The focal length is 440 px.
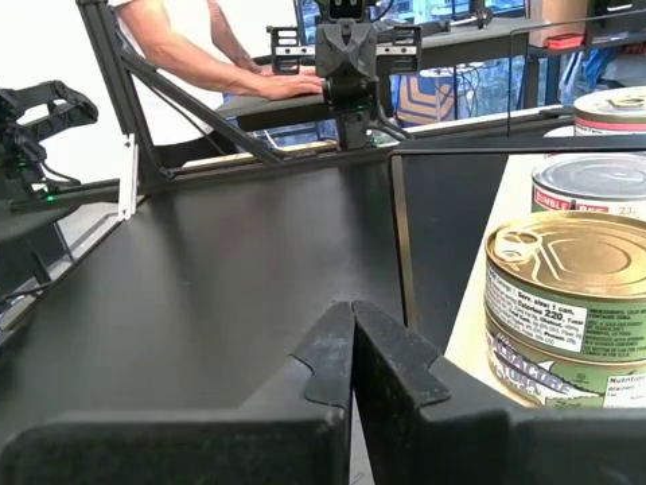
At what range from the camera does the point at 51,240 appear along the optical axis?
1904 mm

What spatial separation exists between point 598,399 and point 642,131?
0.726 feet

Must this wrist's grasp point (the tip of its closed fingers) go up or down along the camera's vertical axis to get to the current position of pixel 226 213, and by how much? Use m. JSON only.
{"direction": "up", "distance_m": 0.060}

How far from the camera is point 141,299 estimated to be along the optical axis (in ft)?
1.461

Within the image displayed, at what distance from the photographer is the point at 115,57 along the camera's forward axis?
2.274 feet

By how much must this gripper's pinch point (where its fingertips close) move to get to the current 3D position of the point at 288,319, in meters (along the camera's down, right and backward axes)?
(0.047, -0.038, -0.266)

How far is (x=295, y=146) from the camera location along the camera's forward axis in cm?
82.7

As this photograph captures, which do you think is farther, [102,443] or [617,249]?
[617,249]

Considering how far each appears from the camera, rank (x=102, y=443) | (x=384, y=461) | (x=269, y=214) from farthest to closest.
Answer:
(x=269, y=214)
(x=384, y=461)
(x=102, y=443)

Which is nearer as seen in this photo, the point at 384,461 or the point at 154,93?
the point at 384,461

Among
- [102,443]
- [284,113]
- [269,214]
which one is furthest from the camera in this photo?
[284,113]

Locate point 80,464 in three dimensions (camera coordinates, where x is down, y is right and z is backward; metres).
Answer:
(0.018, -0.020, -0.035)

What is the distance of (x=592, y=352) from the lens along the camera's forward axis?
181mm

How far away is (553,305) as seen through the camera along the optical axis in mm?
181

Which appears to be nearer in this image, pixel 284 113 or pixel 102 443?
pixel 102 443

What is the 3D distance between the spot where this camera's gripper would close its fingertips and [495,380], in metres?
0.148

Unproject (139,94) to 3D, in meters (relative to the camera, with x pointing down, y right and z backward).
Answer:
(-0.246, -0.306, -0.723)

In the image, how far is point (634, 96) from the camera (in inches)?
14.09

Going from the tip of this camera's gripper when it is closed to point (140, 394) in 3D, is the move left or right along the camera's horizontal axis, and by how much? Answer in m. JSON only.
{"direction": "left", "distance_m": 0.144}

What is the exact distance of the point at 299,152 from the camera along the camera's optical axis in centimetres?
78.1

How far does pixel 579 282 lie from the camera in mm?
185

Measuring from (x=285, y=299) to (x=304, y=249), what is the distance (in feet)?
0.308

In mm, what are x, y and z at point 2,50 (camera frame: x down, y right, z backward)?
(-905, -1516, -2022)

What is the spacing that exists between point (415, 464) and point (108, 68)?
79.3 cm

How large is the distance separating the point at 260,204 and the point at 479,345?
0.433 metres

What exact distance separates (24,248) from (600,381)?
1.988m

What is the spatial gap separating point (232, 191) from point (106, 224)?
195mm
